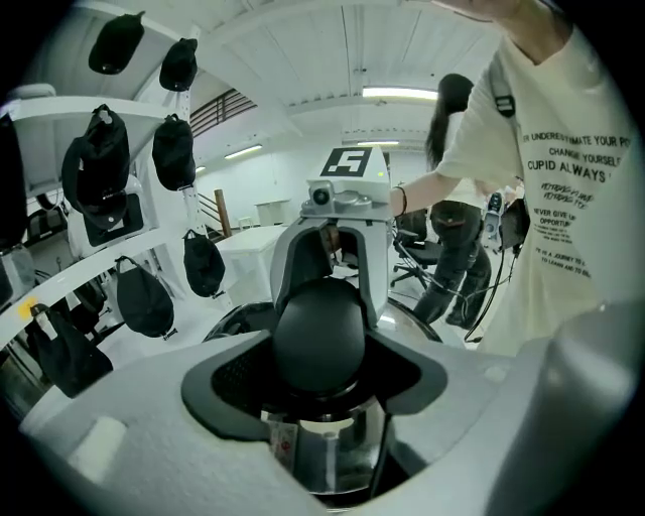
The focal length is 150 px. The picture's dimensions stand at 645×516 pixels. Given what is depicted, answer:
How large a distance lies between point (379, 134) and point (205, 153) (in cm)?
511.2

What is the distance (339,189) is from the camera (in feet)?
0.51

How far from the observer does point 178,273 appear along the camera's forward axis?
70.6cm

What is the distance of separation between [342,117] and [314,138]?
883 mm

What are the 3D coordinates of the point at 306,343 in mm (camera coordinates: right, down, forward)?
(-7, 54, 88)

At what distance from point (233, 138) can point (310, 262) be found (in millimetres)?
4710

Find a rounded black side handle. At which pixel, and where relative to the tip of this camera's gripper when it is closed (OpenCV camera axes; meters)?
[319,333], offset (-0.006, -0.003, -0.016)

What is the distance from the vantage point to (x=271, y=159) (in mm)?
3652

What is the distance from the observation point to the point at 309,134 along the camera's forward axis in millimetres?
3357

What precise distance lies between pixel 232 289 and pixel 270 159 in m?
3.73

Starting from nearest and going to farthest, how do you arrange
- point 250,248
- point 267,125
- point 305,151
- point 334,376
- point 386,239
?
1. point 334,376
2. point 386,239
3. point 250,248
4. point 267,125
5. point 305,151

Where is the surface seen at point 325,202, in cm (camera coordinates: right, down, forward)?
(0.8, -5.8, 15.5)

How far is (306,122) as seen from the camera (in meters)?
2.93

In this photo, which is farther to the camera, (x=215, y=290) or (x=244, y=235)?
(x=244, y=235)

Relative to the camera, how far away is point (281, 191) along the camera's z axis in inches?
154.25

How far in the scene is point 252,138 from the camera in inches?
128.90

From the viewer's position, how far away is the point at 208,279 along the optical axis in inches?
18.40

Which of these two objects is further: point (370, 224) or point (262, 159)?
point (262, 159)
